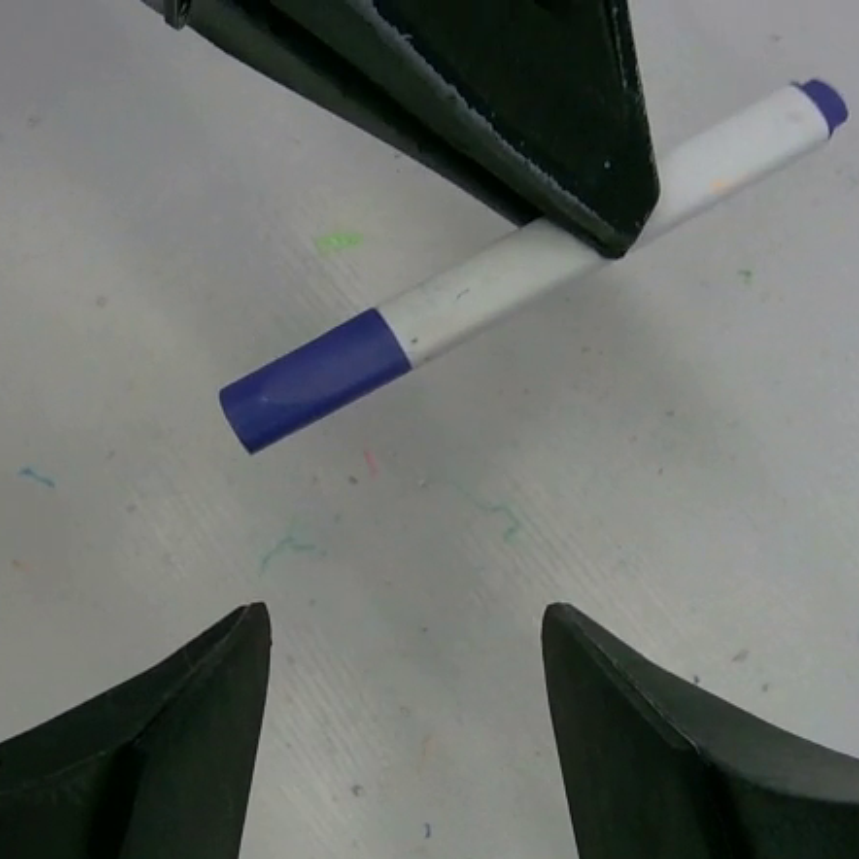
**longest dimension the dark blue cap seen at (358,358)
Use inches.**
1.2 inches

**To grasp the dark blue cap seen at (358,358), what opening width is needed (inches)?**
0.5 inches

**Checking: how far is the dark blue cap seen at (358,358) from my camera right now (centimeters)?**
12.3 centimeters

